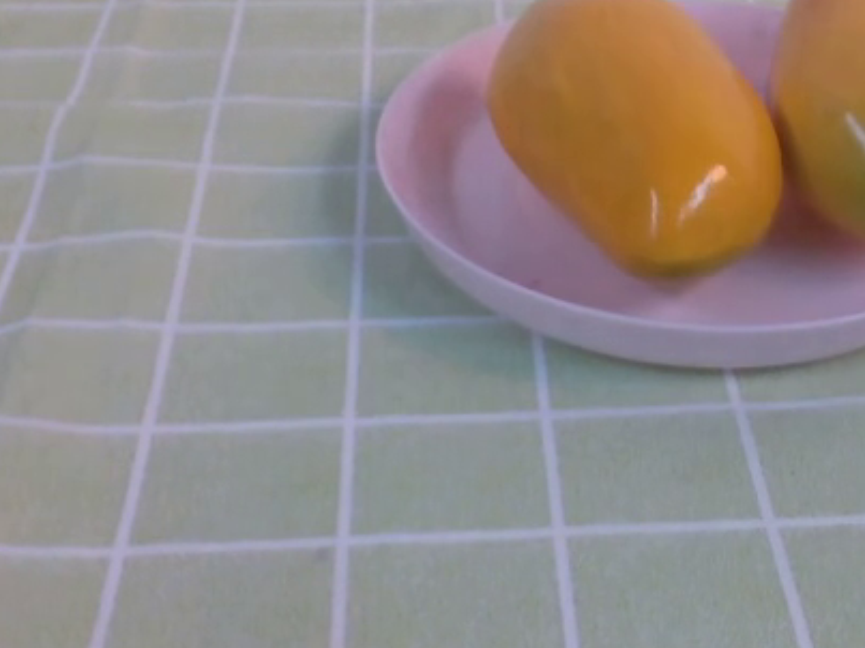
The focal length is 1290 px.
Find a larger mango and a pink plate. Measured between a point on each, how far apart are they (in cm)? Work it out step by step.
Larger mango: at (625, 114), depth ≈ 33.0 cm
Pink plate: at (816, 295), depth ≈ 35.4 cm
Offset across the image ≈ 6.9 cm
Depth offset = 35.4 - 33.0 = 2.4 cm
Distance = sqrt(offset across the image^2 + depth offset^2) = sqrt(6.9^2 + 2.4^2) = 7.3 cm
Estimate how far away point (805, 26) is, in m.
0.361
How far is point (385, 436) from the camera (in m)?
0.313
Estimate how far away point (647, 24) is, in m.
0.350
